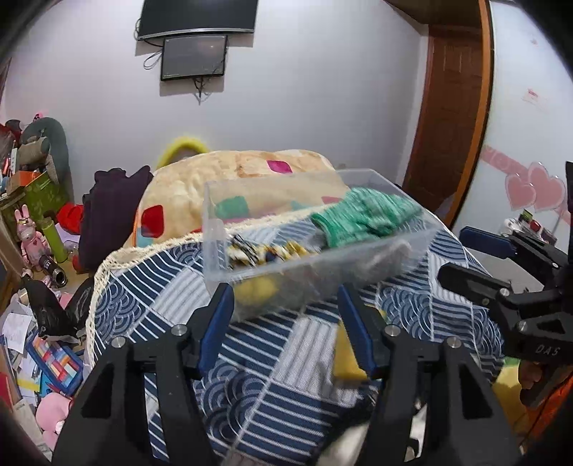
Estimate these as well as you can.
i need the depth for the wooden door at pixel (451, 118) It's about 139.0 centimeters away.
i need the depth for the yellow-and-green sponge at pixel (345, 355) It's about 14.4 centimeters away.
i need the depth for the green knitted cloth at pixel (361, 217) It's about 20.5 centimeters away.
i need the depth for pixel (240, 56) It's about 104.3 centimeters away.
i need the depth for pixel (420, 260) It's about 24.4 centimeters away.
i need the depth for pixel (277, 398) It's about 14.2 centimeters away.
